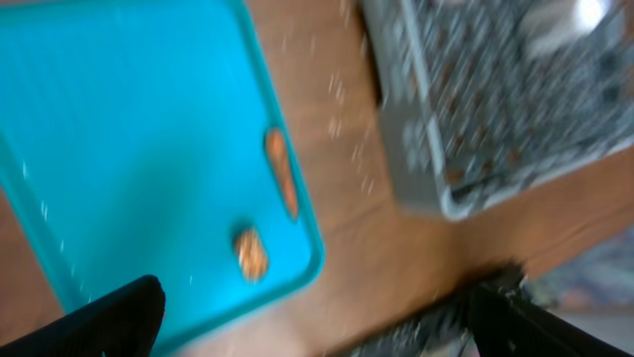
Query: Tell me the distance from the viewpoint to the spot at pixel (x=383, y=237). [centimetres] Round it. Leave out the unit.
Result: 51
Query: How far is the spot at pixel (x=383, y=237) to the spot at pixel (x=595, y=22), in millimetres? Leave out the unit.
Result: 451
